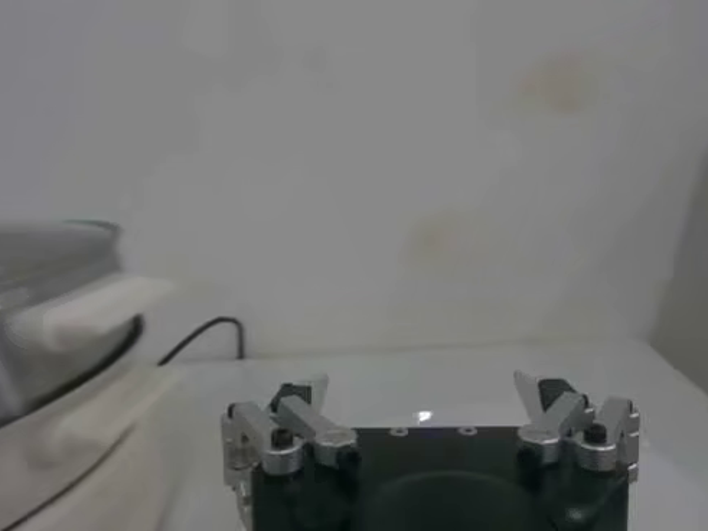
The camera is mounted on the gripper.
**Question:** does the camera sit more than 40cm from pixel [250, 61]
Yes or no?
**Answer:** yes

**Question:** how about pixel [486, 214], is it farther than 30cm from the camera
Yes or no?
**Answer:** yes

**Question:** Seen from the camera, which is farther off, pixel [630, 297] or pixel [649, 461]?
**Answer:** pixel [630, 297]

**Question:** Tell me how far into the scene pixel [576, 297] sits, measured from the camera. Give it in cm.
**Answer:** 58.7cm

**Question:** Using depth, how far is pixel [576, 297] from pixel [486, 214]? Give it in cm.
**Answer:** 16.2cm

